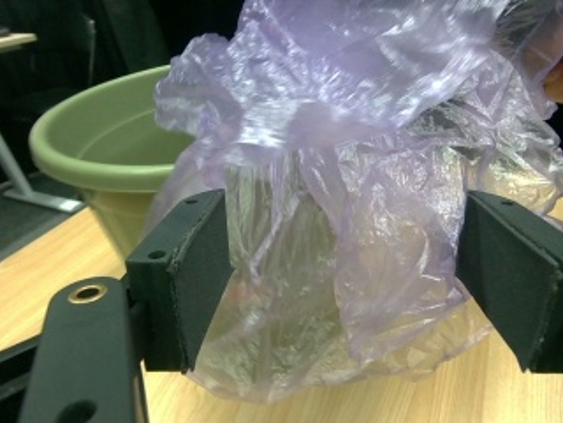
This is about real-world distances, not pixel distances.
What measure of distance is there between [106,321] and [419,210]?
8.0 cm

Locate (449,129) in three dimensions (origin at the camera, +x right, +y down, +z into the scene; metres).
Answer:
(0.054, -0.026, 0.119)

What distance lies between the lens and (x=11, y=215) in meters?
1.85

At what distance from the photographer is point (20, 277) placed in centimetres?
44.1

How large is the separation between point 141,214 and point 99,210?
0.114 ft

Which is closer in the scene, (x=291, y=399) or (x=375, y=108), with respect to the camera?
(x=375, y=108)

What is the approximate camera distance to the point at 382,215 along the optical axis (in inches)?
4.17

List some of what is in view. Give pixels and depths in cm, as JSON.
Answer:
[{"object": "bin", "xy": [90, 140], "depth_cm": 28.3}, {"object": "bag", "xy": [363, 133], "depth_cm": 11.7}]

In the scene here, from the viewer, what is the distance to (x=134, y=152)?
1.050ft

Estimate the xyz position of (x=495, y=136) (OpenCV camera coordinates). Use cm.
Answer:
(7.1, -2.5, 12.1)

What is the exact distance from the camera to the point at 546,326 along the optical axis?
0.227 ft

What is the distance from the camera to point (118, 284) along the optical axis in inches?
2.94

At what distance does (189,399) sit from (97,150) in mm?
197

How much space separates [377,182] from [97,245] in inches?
17.47

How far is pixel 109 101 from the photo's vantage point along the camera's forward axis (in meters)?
0.30

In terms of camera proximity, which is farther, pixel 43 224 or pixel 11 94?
pixel 11 94

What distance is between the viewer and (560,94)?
243mm

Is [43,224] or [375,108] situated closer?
[375,108]
